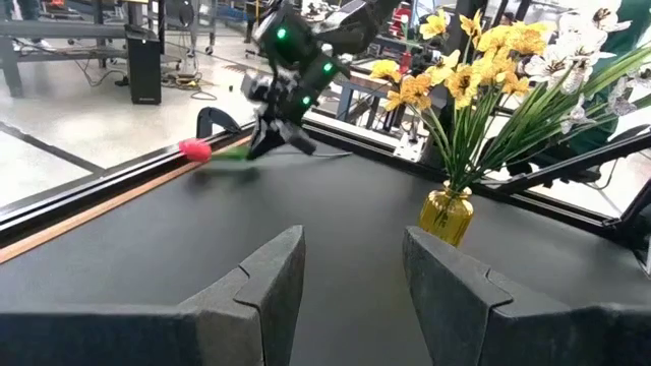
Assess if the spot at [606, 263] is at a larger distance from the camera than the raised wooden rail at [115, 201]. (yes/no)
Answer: Yes.
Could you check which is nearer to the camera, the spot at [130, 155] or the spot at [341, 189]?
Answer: spot at [341, 189]
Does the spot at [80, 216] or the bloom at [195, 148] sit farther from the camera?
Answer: bloom at [195, 148]
